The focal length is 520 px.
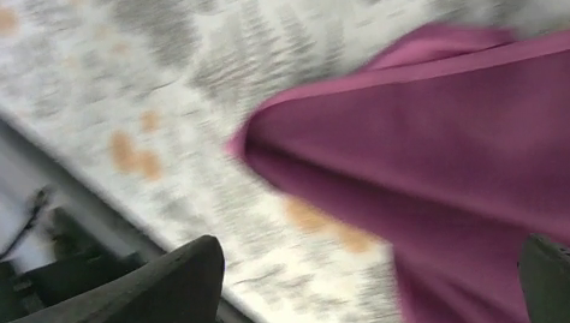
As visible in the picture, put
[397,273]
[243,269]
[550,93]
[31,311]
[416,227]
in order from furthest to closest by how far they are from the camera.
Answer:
[31,311], [243,269], [397,273], [416,227], [550,93]

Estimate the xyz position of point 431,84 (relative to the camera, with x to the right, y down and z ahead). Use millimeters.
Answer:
(76, -40, 265)

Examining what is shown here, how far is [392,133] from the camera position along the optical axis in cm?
27.6

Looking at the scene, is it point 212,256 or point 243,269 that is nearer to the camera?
point 212,256

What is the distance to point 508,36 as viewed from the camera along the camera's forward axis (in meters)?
0.24

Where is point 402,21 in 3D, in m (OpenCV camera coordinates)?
(0.065, -0.078, 0.284)

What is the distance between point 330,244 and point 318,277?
0.096 ft

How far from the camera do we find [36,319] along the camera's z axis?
0.10 meters

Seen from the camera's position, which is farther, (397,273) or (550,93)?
(397,273)

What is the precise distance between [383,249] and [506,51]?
0.469ft

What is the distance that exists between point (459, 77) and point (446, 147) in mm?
36

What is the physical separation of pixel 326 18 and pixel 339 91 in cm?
5.1

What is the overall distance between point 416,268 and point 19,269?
35.0cm

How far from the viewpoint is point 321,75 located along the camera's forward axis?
0.33 meters

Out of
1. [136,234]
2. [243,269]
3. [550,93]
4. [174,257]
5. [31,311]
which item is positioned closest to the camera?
[174,257]

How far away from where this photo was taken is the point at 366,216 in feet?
0.93

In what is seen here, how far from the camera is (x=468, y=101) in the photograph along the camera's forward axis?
0.828 feet

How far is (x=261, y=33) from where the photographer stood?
1.170 ft

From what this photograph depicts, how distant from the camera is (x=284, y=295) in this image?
15.16 inches

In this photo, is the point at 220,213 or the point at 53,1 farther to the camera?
the point at 53,1

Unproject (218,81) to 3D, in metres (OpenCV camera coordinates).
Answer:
(-0.046, -0.058, 0.393)

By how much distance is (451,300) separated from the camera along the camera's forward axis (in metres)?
0.28

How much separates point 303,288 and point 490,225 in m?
0.17
